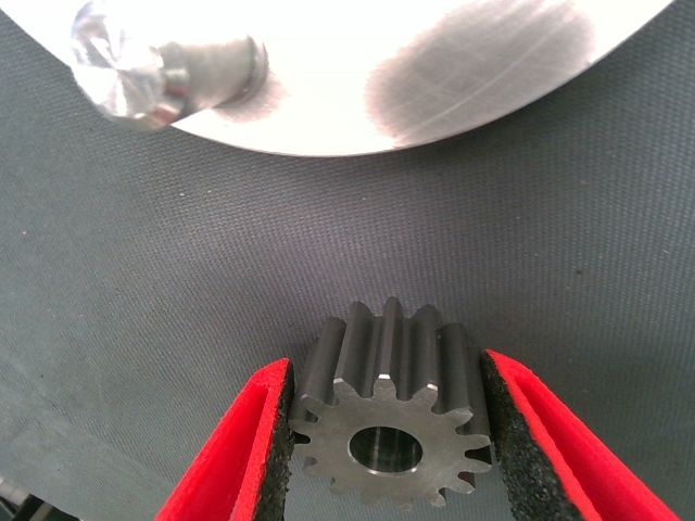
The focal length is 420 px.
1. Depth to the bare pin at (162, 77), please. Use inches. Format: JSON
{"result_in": 2}
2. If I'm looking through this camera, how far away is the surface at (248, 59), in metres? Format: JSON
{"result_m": 0.06}
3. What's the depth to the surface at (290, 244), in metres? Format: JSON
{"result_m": 0.09}
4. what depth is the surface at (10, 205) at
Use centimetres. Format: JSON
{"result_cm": 10}
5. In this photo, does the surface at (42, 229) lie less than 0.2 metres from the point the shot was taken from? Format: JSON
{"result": true}
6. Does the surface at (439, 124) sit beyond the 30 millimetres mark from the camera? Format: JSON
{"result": true}
